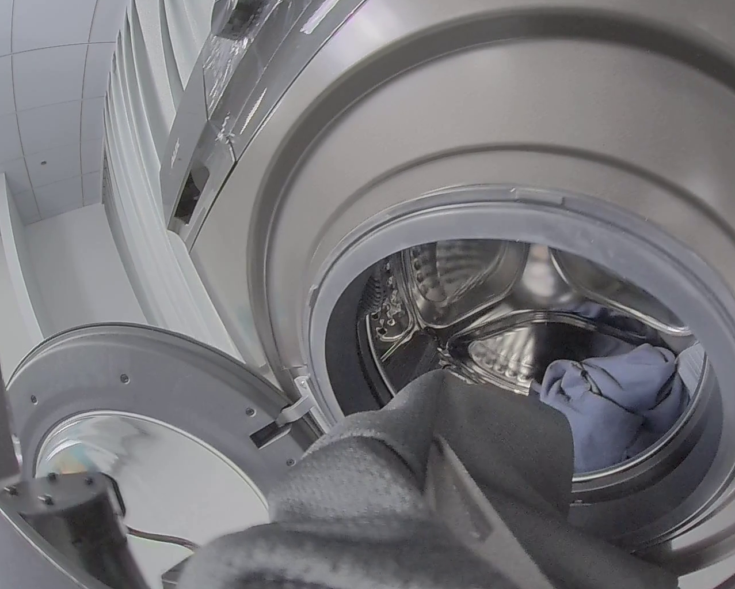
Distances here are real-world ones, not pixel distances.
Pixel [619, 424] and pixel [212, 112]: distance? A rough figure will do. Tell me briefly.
Pixel [619, 424] and pixel [212, 112] sit about 49 centimeters from each other.
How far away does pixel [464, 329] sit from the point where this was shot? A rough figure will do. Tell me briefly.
Looking through the camera, pixel [464, 329] is about 52 centimeters away.
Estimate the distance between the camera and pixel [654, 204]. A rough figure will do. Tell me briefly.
Along the camera's viewing axis, pixel [654, 204] is 8 centimeters out.
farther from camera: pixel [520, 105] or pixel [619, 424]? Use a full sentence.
Of pixel [520, 105] and pixel [619, 424], the more distant from the viewpoint is pixel [619, 424].
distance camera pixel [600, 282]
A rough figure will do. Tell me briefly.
Judging by eye, pixel [600, 282] is 33 centimeters from the camera.
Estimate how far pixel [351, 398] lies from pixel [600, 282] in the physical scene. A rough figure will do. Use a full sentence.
The segment joining pixel [600, 282] and pixel [351, 398] has a length of 35 centimeters.
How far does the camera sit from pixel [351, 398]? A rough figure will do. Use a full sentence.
From the viewpoint of this photo, pixel [351, 398] is 29 centimeters away.
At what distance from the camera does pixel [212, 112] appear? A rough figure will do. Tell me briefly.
Along the camera's viewing axis, pixel [212, 112] is 19 centimeters out.
